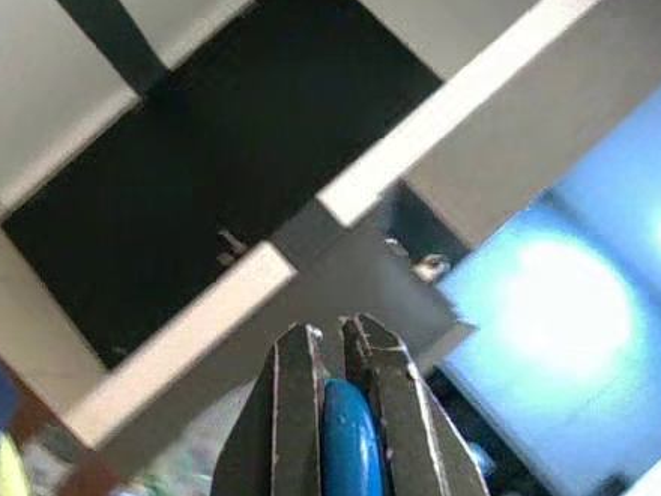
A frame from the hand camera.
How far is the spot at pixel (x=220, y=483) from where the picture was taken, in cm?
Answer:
7.8 cm
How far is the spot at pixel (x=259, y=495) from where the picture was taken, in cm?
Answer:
7.2 cm
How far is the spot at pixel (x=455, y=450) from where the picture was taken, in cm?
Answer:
7.8 cm
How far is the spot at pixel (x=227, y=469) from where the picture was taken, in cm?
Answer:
7.9 cm
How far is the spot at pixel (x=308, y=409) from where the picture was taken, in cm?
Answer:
8.1 cm
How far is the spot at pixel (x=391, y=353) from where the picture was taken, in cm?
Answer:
9.6 cm
